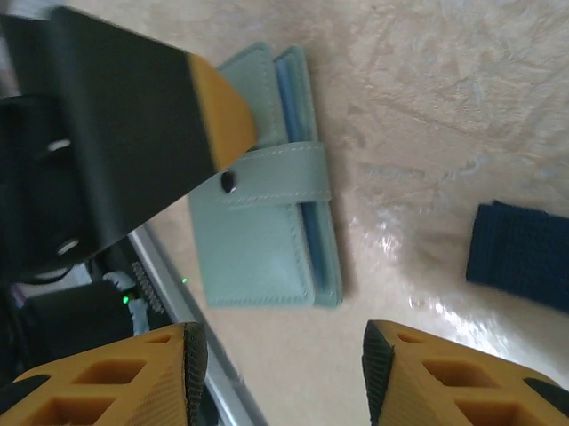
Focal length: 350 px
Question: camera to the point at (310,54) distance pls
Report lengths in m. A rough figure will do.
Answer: 0.13

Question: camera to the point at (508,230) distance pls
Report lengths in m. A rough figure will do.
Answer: 0.09

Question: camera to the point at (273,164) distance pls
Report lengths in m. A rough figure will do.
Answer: 0.13

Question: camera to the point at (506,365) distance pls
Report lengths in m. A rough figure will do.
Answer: 0.07

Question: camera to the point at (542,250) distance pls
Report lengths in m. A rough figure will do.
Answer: 0.09

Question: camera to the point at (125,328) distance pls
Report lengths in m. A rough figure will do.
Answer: 0.23

